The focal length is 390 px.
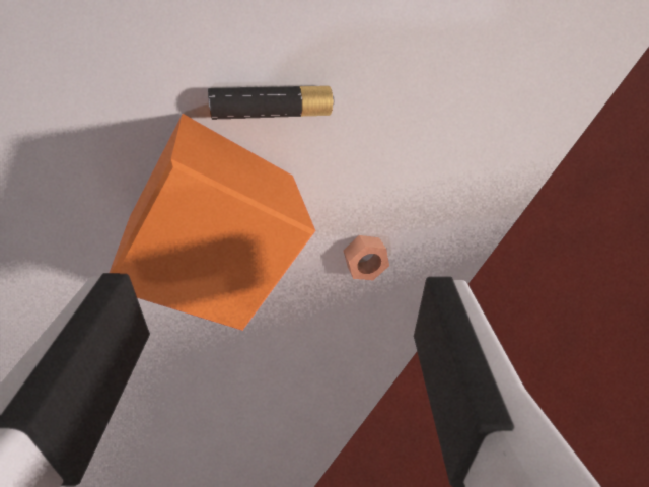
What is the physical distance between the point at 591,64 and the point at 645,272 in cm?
40.7

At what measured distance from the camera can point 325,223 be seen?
182mm

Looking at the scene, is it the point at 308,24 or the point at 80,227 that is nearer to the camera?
the point at 308,24

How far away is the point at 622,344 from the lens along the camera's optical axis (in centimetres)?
46.1

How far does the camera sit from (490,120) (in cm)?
17.2

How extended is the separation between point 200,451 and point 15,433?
0.224 m

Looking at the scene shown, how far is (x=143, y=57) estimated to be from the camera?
0.129 meters

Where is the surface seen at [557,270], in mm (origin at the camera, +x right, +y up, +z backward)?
(333, -38, -555)

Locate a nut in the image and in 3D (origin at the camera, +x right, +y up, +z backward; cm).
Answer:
(369, 265), at (2.3, -1.1, -19.6)

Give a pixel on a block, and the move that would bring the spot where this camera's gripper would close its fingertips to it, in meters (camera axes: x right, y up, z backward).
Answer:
[212,228], offset (-0.022, 0.021, -0.016)

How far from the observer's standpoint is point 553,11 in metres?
0.153

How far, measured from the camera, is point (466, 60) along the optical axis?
0.509 feet

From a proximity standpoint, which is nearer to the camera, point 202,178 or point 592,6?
point 202,178

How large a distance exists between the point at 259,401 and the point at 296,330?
0.203ft

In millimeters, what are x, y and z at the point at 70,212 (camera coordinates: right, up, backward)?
(-99, 12, -152)

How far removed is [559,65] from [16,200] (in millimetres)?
224

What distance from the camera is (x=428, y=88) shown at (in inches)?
6.21

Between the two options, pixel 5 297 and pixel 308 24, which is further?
pixel 5 297

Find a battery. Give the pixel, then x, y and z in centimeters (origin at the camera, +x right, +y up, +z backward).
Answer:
(270,101), at (-1.9, 5.0, -13.6)

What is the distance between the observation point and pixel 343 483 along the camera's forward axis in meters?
0.869
